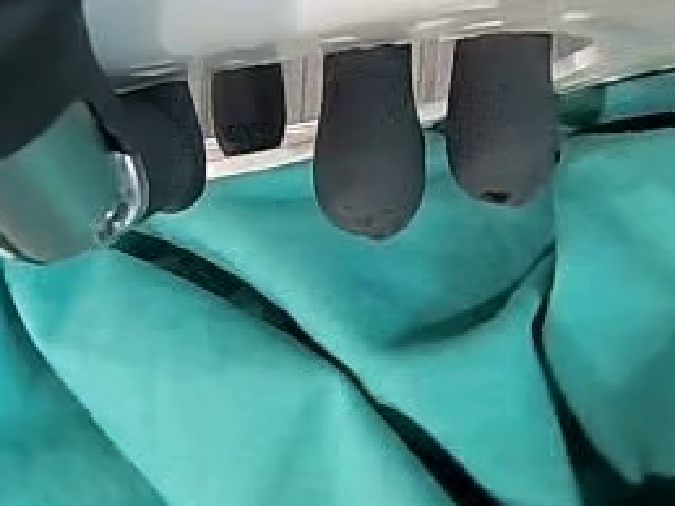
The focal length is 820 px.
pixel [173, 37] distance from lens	73 mm
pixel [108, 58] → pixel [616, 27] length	55 mm
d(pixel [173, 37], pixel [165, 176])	28 mm
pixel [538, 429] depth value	146 mm
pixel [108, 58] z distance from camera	76 mm
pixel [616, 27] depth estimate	91 mm
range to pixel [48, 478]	174 mm
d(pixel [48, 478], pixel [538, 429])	99 mm
